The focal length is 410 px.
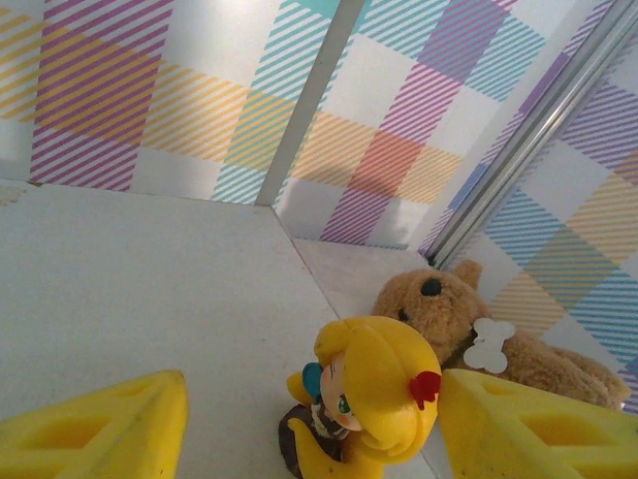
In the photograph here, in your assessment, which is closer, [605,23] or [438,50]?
[438,50]

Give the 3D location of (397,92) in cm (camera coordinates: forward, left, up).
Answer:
(48.0, -9.3, 17.4)

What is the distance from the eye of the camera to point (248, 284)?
0.579ft

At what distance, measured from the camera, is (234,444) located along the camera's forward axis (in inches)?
4.68

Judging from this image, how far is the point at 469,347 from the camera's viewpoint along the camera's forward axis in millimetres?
376

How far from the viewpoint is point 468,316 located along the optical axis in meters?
0.380

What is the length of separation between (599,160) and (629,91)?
9.1 centimetres

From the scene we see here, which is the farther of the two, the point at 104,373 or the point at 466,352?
the point at 466,352

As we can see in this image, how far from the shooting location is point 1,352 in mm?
109

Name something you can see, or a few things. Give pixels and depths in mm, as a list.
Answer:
- shelf [139, 290]: 147 mm
- yellow-haired figurine [372, 404]: 95 mm

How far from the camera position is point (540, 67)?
0.548 metres

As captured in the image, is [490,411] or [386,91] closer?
[490,411]

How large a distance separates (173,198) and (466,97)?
452 mm

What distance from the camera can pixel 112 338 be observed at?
12.7 cm

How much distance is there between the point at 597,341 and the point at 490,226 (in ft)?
0.721

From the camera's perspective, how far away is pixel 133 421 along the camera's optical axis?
0.067 m

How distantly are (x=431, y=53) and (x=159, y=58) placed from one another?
29.5 centimetres

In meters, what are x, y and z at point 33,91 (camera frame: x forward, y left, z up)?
(0.328, 0.237, 0.123)
